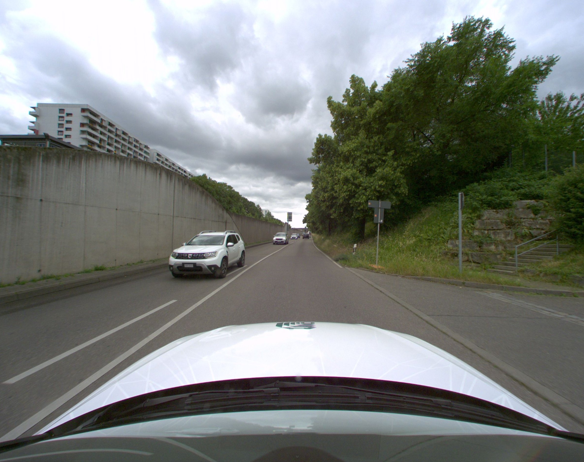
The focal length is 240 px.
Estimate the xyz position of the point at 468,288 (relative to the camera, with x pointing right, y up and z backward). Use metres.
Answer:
(5.04, -1.61, -6.76)

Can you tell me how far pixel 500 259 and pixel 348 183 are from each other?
8179 mm

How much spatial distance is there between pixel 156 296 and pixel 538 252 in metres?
13.6

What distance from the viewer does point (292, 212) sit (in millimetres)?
74611

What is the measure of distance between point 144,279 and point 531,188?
17.3 meters

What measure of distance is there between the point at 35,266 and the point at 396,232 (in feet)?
52.6

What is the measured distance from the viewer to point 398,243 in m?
12.4

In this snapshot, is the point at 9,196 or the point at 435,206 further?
the point at 435,206

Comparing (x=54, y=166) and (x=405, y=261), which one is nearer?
(x=54, y=166)

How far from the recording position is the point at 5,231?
5903 millimetres

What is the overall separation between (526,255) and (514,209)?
2751 millimetres

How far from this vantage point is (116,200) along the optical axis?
9.23 meters

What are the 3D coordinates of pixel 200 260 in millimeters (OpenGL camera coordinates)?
(-3144, -986, -8166)

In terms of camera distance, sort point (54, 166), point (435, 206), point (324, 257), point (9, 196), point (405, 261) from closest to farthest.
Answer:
point (9, 196) → point (54, 166) → point (405, 261) → point (324, 257) → point (435, 206)

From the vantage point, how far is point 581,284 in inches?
263

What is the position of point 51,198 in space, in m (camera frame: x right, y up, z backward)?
(-7.00, 0.92, -6.91)

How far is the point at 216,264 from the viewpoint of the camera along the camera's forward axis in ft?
27.1

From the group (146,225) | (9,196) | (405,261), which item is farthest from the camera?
(146,225)

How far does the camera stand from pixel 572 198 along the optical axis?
7.89 m

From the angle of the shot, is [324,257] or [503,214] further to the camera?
[324,257]

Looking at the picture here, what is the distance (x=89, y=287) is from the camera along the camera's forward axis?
6.59 meters

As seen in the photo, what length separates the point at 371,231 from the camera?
65.1 ft

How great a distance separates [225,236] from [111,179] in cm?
470
